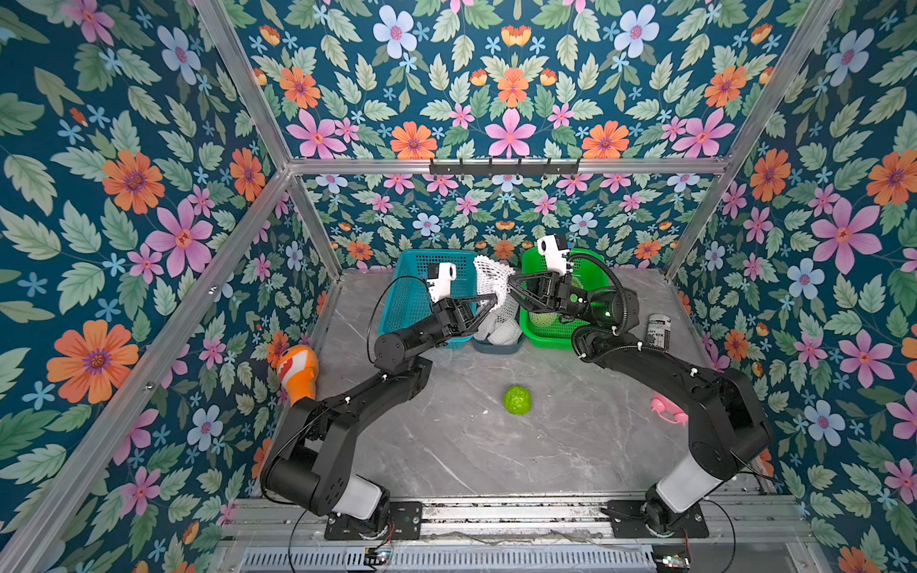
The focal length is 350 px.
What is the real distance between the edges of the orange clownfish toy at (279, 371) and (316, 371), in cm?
10.3
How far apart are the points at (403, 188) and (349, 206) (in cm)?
18.5
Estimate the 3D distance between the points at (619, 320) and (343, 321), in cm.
84.9
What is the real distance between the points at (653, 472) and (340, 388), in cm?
81.6
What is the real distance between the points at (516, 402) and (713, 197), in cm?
81.2
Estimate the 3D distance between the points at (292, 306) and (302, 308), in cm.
5.4
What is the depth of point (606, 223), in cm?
112.1
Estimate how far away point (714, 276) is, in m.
1.042
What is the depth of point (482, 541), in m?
0.729
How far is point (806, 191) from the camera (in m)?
0.742
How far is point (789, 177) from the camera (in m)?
0.783
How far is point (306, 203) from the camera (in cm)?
103.0
